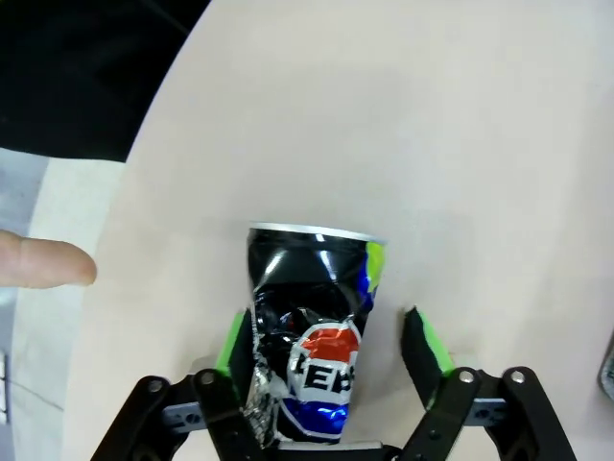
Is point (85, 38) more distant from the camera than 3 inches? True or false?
true
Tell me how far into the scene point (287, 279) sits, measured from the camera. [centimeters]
10.5 centimeters
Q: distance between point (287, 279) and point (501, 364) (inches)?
4.5 inches
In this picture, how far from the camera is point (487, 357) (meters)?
0.142 meters
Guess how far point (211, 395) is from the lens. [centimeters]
8.8 centimeters
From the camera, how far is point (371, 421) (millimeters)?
147 millimeters
